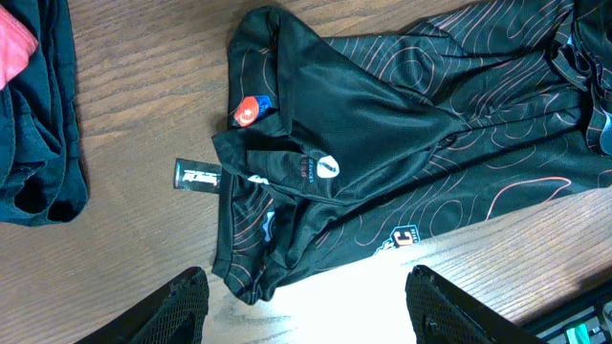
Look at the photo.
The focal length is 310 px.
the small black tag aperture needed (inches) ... 1.2
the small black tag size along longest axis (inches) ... 1.8
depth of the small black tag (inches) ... 12.4
